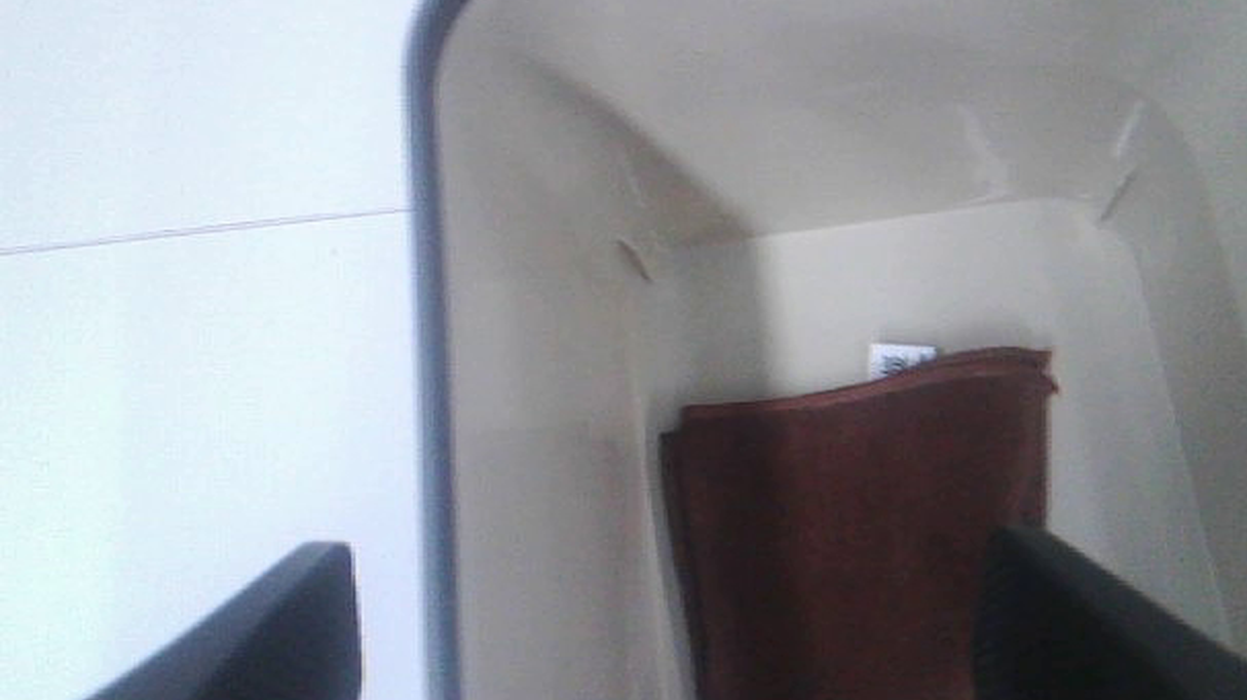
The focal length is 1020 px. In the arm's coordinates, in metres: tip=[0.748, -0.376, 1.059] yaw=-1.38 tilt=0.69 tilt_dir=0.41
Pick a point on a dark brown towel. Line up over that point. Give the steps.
Dark brown towel: at (837, 516)
Spot straight below the gripper: (773, 647)
Gap right in the picture ≈ 0.027 m
Gap up in the picture ≈ 0.049 m
Picture right, in the arm's axes = (cos(yaw), sin(yaw)) = (cos(-1.38), sin(-1.38)) = (0.190, -0.982)
Picture up, in the arm's axes = (-sin(yaw), cos(yaw)) = (0.982, 0.190)
Move = gap right × picture right + gap up × picture up = 0.027 × (0.190, -0.982) + 0.049 × (0.982, 0.190) = (0.053, -0.017) m
Target = tip + move = (0.748, -0.376) + (0.053, -0.017) = (0.801, -0.393) m
Distance to move = √(0.053² + (-0.017)²) = 0.056 m
Lined up to begin with (within 0.02 m)? 0.056 ≥ 0.02, so no
